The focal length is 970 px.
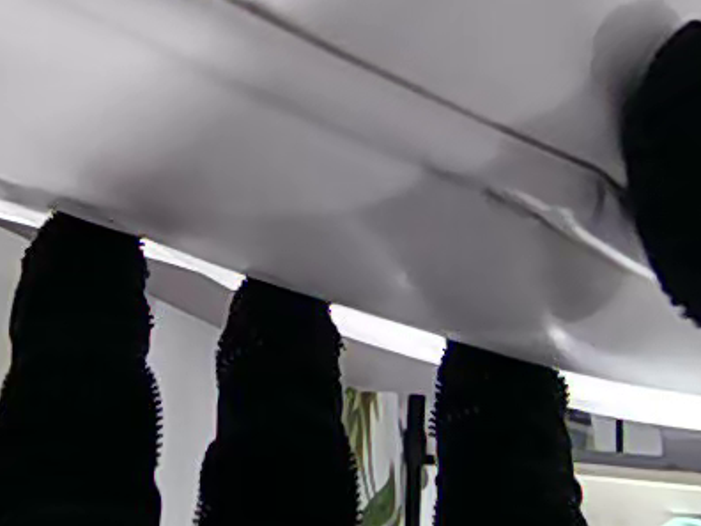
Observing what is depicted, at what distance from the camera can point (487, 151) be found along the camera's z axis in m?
0.102

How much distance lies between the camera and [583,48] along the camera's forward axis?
0.097 meters

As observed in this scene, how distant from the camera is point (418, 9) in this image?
0.092 m

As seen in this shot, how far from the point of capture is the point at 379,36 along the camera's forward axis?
93mm

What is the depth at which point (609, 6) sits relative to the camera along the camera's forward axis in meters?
0.096
